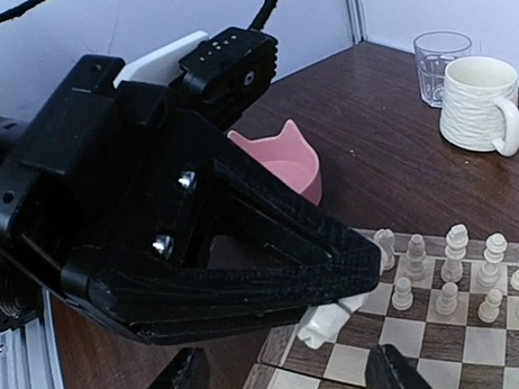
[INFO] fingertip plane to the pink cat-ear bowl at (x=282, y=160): 0.370 meters
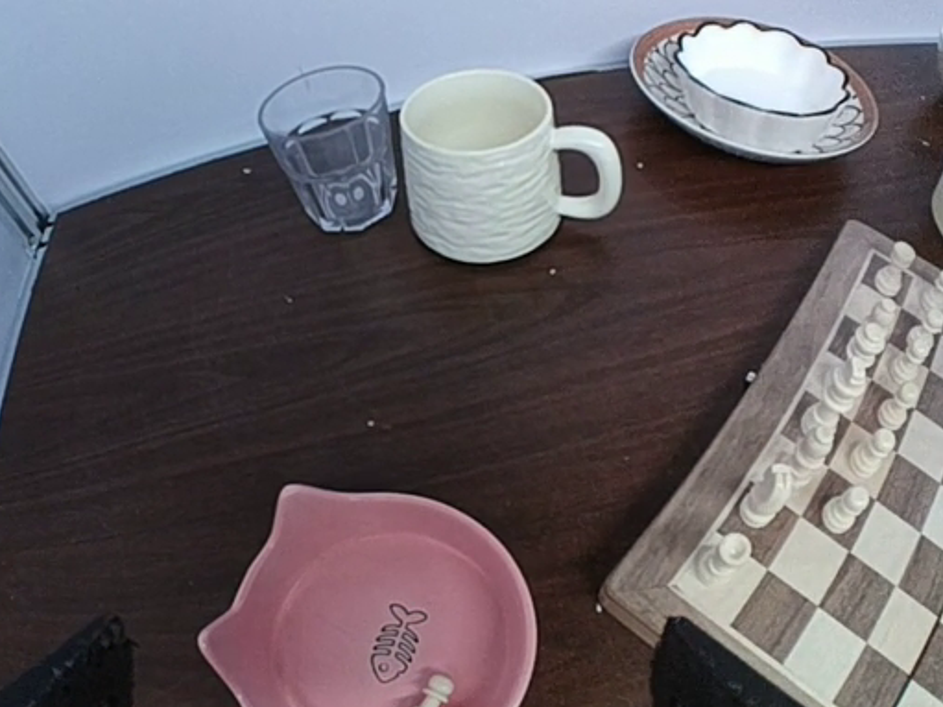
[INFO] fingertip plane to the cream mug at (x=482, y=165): 0.271 meters
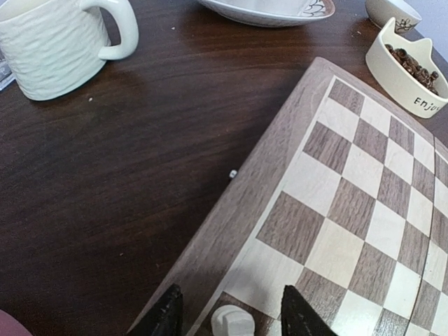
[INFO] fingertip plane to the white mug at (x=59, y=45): 0.091 meters
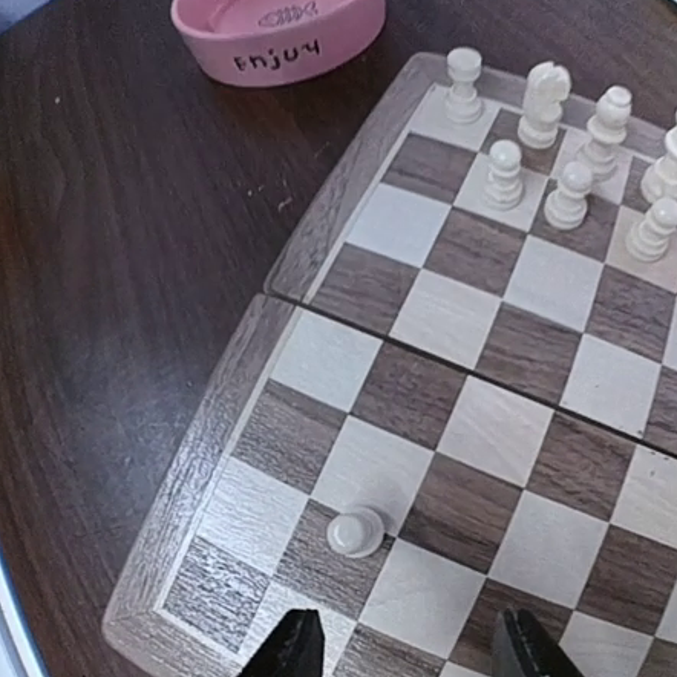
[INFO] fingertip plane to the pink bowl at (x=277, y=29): 0.199 meters
